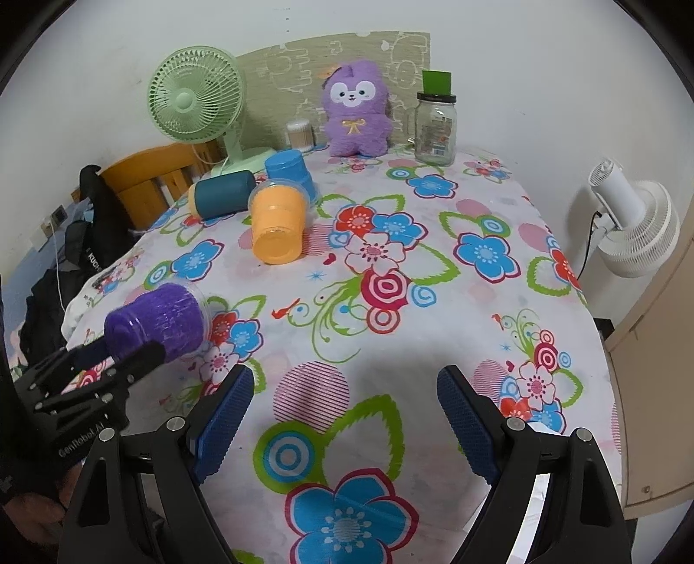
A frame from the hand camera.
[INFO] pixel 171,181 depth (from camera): 66 centimeters
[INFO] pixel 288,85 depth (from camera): 46 centimeters
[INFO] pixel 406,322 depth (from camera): 22 centimeters
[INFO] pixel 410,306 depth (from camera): 23 centimeters
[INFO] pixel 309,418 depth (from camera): 18 centimeters
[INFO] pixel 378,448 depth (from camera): 16 centimeters
